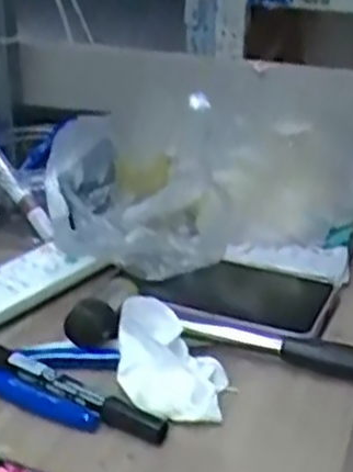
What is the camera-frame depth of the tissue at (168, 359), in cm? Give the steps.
Opposite edges: (162, 302), (163, 419)
Real span across the line of sight ≈ 6.9 cm
Apparent span = √((163 − 162)² + (419 − 302)²) = 117 px
Focal length ≈ 790 px
Distance = focal length × real span / apparent span = 790 × 6.9 / 117 = 46.6 cm
